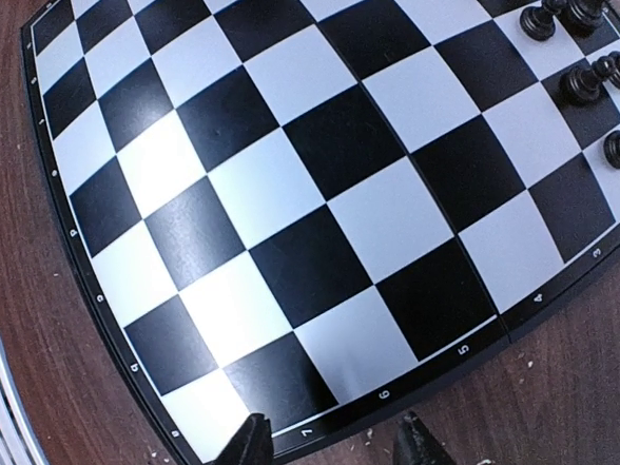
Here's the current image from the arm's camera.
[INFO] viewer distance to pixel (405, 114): 116 mm
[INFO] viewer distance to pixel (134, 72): 132 mm
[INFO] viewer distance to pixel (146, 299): 126 mm
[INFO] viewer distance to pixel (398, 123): 116 mm
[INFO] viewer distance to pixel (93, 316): 130 mm
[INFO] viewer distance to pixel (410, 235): 115 mm
